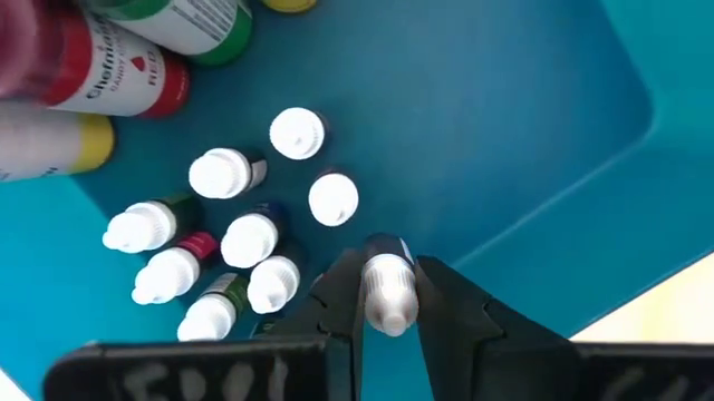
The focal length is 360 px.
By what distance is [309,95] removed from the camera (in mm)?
155

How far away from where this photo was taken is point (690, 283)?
174 mm

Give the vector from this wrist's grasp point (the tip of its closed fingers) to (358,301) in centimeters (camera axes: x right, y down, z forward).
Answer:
(-1.0, 0.0, -3.7)

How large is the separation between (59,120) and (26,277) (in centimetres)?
5.6

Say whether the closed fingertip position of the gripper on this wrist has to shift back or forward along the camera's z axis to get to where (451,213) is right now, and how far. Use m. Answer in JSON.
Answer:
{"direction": "forward", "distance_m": 0.056}

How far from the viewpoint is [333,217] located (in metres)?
0.12

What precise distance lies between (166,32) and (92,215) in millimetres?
103

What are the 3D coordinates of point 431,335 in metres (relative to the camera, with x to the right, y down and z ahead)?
(0.016, 0.030, 0.083)

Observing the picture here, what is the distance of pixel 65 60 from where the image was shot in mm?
88

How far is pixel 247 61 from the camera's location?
15.2 cm

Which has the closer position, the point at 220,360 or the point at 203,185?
the point at 220,360

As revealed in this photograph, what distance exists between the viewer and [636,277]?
0.11 m

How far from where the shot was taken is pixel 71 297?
0.13 meters

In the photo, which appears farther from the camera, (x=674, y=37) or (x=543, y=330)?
(x=674, y=37)

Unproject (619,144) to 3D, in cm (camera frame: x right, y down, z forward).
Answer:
(11.6, -2.7, 16.0)

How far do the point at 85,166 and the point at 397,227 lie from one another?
0.13m

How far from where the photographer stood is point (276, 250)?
0.15 m

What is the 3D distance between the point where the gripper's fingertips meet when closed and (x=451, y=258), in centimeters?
6.8

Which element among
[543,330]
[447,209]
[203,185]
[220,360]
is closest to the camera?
[220,360]

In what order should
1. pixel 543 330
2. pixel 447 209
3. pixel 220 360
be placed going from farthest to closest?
pixel 447 209
pixel 543 330
pixel 220 360

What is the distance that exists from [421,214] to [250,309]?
93mm

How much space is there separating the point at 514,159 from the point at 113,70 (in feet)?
0.50

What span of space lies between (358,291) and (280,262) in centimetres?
6.8

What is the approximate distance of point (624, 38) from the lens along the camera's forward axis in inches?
5.96

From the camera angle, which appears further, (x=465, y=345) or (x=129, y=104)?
(x=129, y=104)

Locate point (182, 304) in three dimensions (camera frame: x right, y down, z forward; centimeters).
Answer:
(-8.5, 4.8, 17.2)

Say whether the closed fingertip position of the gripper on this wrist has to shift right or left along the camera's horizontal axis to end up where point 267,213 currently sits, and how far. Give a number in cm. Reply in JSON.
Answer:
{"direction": "left", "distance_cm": 4.7}
